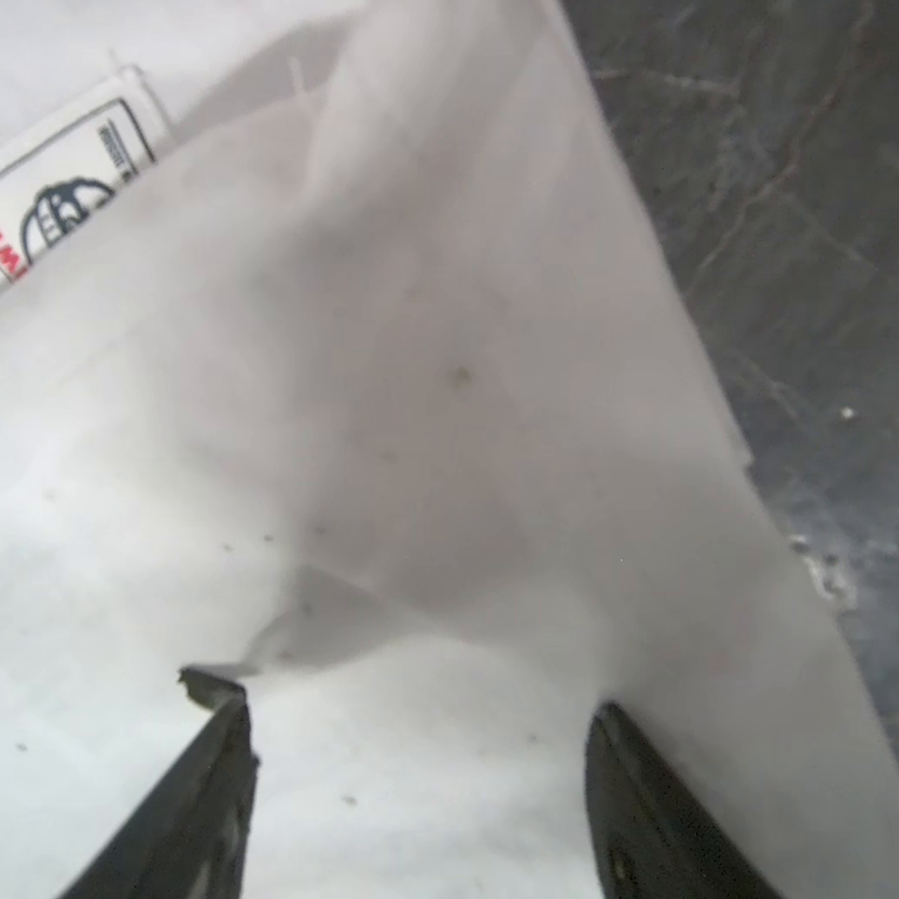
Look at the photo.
### Could you tell me the side and height adjustment to line the gripper up with the small sewn label @ 57,182? In millimetres, please. Answer in JSON. Positive means right and down.
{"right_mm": -55, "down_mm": -74}

### how far forward along the approach axis is the small sewn label @ 57,182 relative to the finger tips
In millimetres, please. Answer in JSON.
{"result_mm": 32}

